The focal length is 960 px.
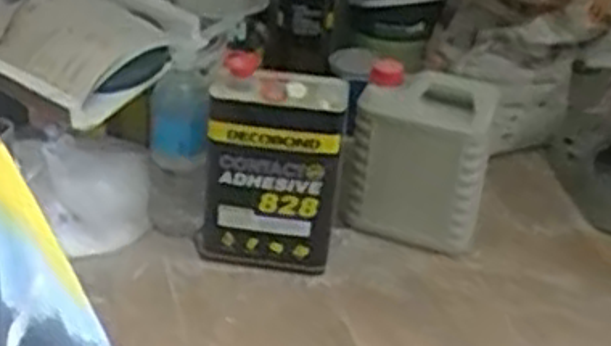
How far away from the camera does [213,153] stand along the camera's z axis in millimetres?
1163

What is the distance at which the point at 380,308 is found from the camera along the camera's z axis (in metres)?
1.178

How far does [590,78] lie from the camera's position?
160.7cm

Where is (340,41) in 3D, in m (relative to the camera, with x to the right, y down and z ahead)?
(0.054, -0.207, 1.517)

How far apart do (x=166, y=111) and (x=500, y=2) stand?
0.503 m

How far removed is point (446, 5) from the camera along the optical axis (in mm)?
1511

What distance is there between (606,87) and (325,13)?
525 millimetres

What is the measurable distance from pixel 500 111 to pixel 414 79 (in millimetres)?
322

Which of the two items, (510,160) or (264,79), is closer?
(264,79)

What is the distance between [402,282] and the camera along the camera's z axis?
1.246 meters

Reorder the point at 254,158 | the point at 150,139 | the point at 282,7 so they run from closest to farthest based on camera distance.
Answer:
the point at 254,158 < the point at 150,139 < the point at 282,7

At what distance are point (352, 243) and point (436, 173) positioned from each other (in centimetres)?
15.7

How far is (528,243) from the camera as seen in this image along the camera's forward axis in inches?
53.12

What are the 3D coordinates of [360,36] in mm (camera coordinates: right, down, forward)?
(85, -211, 1489)

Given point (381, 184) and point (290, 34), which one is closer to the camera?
point (381, 184)

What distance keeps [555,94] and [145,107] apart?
63.1cm

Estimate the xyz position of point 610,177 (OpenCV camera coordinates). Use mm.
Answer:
(426, 7, 1366)

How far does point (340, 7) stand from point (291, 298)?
0.482 metres

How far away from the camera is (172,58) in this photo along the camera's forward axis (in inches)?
47.12

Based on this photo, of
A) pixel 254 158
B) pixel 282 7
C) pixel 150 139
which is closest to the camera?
pixel 254 158

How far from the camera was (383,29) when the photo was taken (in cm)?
146.8

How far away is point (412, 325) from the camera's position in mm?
1176

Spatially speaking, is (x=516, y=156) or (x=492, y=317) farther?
(x=516, y=156)
